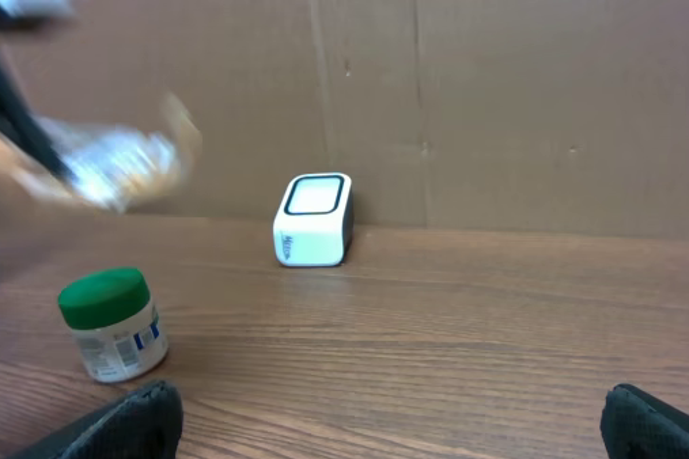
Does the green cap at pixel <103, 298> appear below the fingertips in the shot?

No.

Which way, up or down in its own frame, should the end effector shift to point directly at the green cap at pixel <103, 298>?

Down.

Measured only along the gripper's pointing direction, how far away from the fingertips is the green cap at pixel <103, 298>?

About 0.240m.

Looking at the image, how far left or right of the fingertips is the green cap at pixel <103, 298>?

Left by 0.245m.

